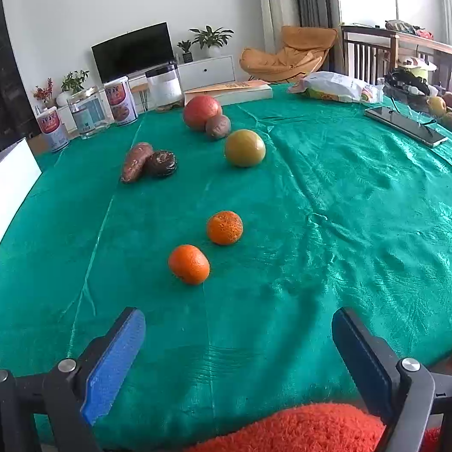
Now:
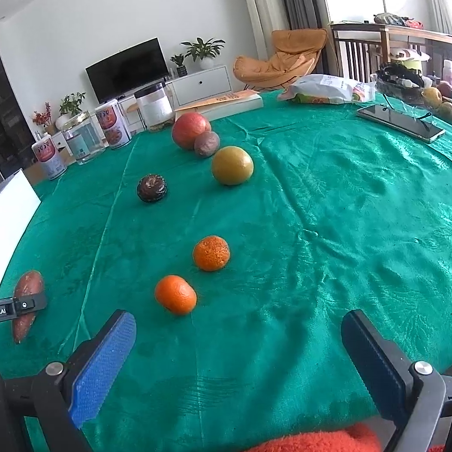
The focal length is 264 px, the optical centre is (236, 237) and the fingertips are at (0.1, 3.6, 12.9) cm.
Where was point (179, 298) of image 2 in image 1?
[193, 267]
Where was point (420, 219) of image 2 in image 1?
[422, 214]
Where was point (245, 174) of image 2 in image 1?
[257, 157]
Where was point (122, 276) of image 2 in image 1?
[130, 246]
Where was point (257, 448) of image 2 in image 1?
[270, 417]
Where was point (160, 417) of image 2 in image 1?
[168, 387]
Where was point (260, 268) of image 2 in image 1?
[272, 245]
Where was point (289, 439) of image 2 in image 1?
[302, 408]
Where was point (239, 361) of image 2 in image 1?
[252, 332]
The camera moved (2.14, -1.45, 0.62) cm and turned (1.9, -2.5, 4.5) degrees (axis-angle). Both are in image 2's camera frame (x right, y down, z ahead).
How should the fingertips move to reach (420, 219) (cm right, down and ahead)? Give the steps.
In image 1: (422, 214)
Lens distortion: too large to triangulate
Depth by eye: about 21.2 cm
Right of the camera: about 18.0 cm
Down from the camera: about -1.8 cm
From the fingertips = (right, down, depth) - fingertips = (18.0, -1.8, 21.2) - (0.1, 3.6, 12.9) = (17.9, -5.4, 8.3) cm
Between the fingers? no
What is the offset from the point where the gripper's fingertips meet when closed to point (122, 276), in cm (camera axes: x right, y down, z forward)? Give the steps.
In image 1: (130, 246)
Lens distortion: too large to triangulate
Depth by eye: about 25.2 cm
Right of the camera: about -11.9 cm
Down from the camera: about 4.0 cm
From the fingertips = (right, down, depth) - fingertips = (-11.9, 4.0, 25.2) - (0.1, 3.6, 12.9) = (-12.0, 0.4, 12.3) cm
Between the fingers? no
